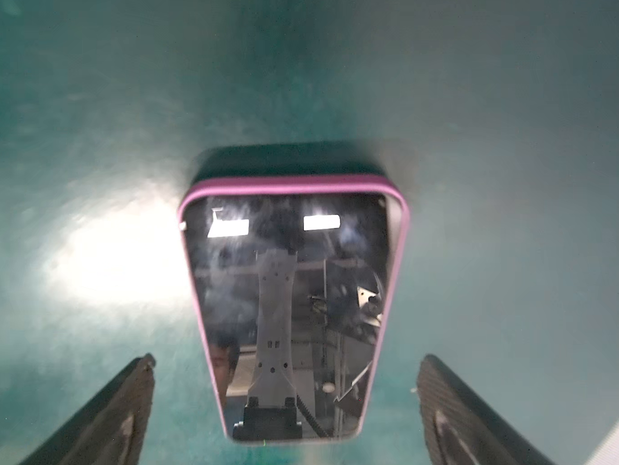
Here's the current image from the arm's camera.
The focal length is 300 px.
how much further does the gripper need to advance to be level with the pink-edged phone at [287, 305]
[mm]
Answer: 23 mm
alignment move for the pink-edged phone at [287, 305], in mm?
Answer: right: 2 mm, up: 4 mm
